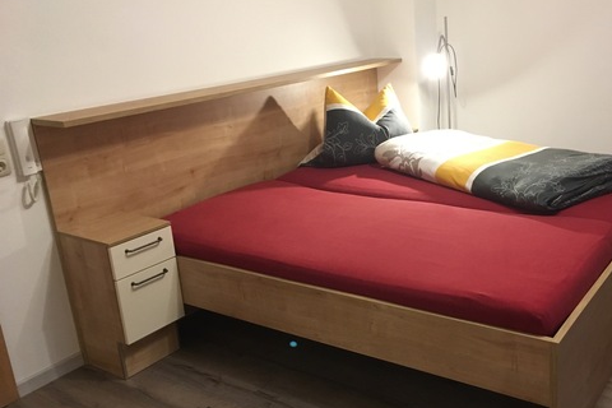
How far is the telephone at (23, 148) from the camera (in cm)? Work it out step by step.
Edges: (16, 119), (30, 176)
Real span across the line of sight ≈ 23.8 cm
Span in the image = √((30 - 16)² + (176 - 119)²) = 59 px
Focal length ≈ 630 px
Depth = focal length · real span / span in the image = 630 · 23.8 / 59 = 254.1 cm
